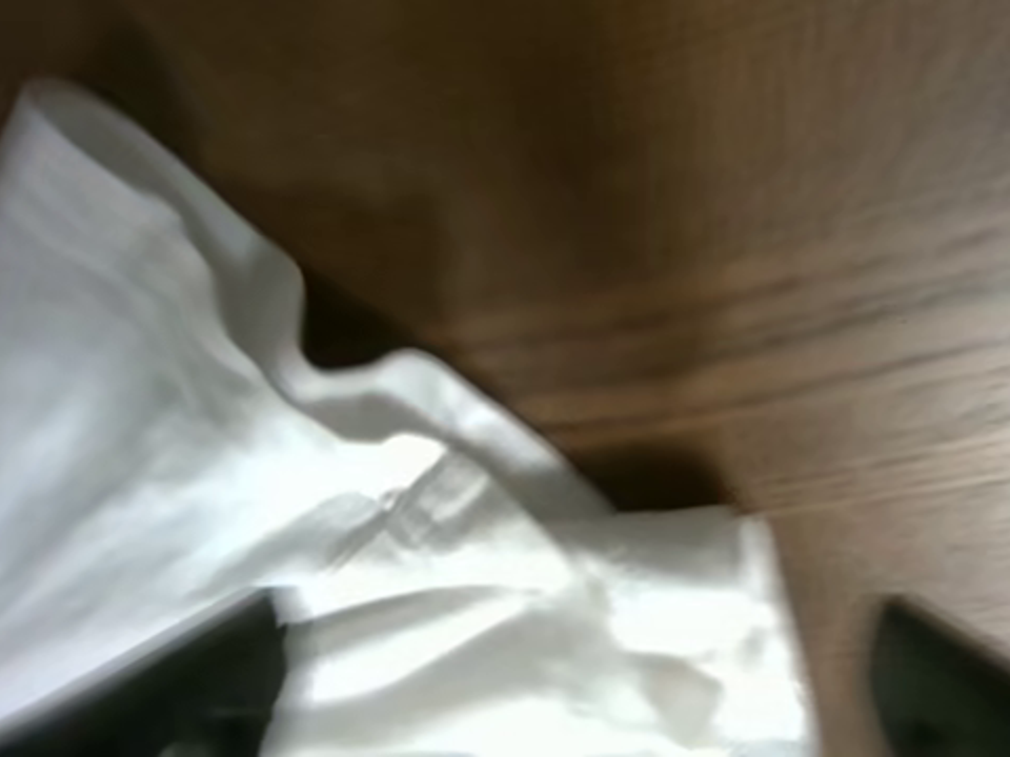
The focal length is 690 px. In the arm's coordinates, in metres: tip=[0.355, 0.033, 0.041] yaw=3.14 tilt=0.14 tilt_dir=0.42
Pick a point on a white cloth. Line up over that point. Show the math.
White cloth: at (158, 472)
Where the gripper would land: (608, 437)
Error right in the image ≈ -0.098 m
Error up in the image ≈ -0.012 m
Image right, in the arm's axes = (cos(yaw), sin(yaw)) = (cos(3.14), sin(3.14)) = (-1.000, 0.002)
Image up, in the arm's axes = (-sin(yaw), cos(yaw)) = (-0.002, -1.000)
Move = error right × image right + error up × image up = -0.098 × (-1.000, 0.002) + (-0.012) × (-0.002, -1.000) = (0.098, 0.012) m
Target = tip + move = (0.355, 0.033) + (0.098, 0.012) = (0.453, 0.045) m
Length of the move = √(0.098² + 0.012²) = 0.099 m
Already lined up (within 0.02 m)? 0.099 ≥ 0.02, so no
